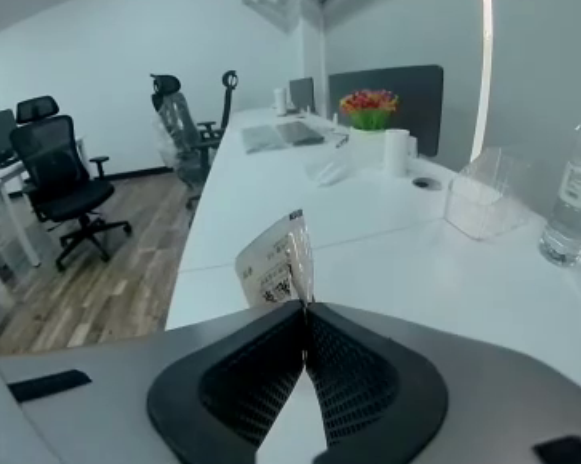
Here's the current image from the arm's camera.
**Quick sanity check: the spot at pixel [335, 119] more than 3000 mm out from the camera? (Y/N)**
N.

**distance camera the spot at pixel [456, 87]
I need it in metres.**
That's 0.66 m.

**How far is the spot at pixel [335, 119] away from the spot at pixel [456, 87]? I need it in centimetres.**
~59 cm

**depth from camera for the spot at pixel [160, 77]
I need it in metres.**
Approximately 1.43 m.

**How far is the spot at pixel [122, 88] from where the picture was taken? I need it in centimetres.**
232 cm.

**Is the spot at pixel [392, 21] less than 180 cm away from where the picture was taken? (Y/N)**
Y.

